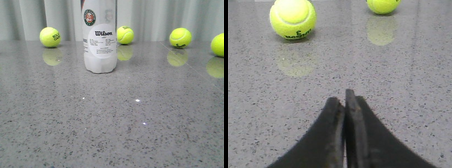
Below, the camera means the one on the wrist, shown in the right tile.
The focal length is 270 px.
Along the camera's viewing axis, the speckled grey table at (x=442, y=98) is 0.267m out.
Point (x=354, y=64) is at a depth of 0.333m.
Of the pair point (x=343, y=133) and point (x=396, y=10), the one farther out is point (x=396, y=10).
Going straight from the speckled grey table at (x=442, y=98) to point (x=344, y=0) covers 0.421m.
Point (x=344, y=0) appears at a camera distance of 0.621m.
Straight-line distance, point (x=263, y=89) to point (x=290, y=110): 0.052m.
